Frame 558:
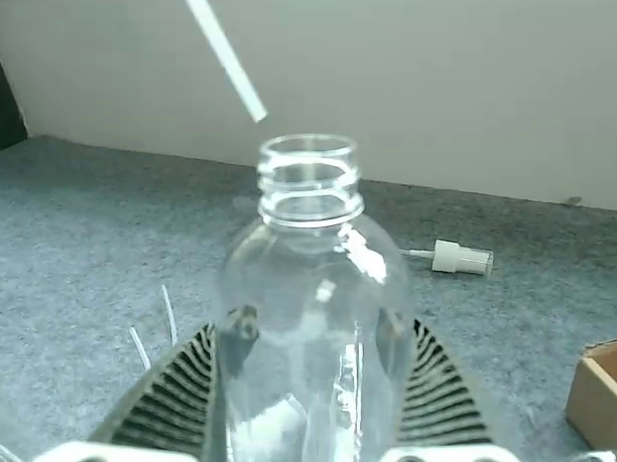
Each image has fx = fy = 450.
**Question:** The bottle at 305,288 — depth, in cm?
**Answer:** Approx. 8.8 cm.

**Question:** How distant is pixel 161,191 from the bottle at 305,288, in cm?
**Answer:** Approx. 44.3 cm.

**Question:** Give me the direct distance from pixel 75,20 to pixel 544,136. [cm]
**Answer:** Approx. 54.0 cm.

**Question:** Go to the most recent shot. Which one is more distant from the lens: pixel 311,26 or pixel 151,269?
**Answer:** Pixel 311,26.

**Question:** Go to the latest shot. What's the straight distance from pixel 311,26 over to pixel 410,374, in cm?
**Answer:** Approx. 40.7 cm.

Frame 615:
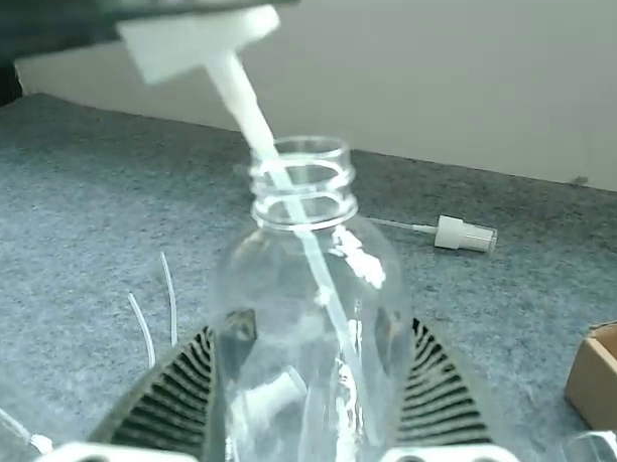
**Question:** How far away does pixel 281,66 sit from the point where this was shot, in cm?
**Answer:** Approx. 47.5 cm.

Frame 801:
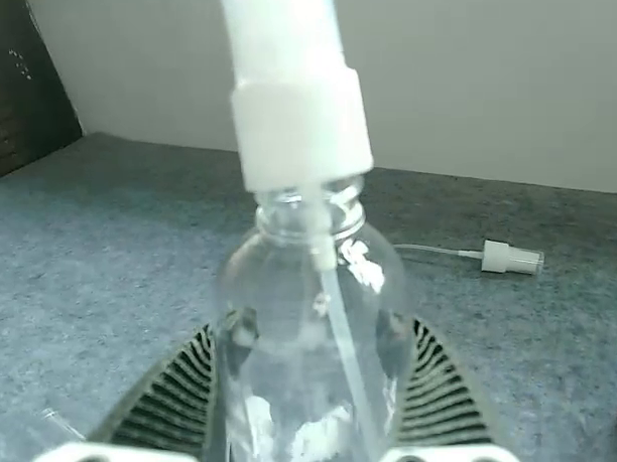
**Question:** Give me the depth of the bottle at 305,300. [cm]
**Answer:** Approx. 8.7 cm.

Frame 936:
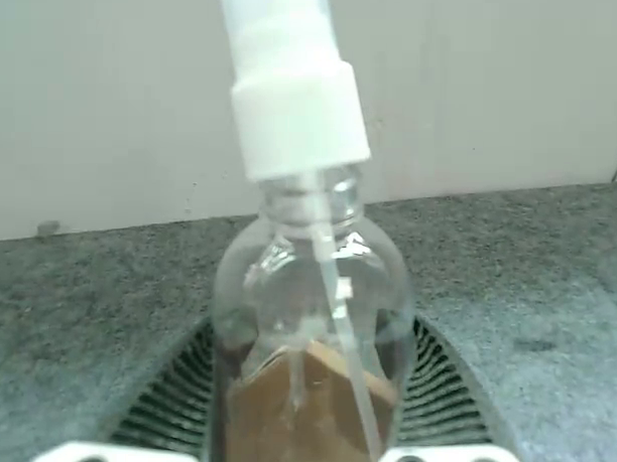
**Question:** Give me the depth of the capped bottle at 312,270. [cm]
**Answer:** Approx. 9.0 cm.

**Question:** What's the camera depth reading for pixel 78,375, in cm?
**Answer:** Approx. 18.0 cm.

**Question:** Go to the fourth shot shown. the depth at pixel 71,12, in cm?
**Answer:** Approx. 20.7 cm.

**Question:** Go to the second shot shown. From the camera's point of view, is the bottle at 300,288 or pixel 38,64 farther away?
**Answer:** Pixel 38,64.

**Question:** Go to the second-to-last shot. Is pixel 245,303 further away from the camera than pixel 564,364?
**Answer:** No.

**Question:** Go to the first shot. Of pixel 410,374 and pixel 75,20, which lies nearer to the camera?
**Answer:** Pixel 410,374.

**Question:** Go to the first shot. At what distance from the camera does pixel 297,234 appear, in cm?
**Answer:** Approx. 8.7 cm.

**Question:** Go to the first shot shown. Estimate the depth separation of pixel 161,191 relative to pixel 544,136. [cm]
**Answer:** Approx. 10.3 cm.

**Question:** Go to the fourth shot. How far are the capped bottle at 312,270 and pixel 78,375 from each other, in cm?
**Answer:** Approx. 13.7 cm.

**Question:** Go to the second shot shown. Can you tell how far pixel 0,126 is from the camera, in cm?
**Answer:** Approx. 58.5 cm.

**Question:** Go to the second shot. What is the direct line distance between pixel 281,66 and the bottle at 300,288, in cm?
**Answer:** Approx. 40.2 cm.

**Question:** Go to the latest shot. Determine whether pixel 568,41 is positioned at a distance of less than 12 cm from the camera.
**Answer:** No.

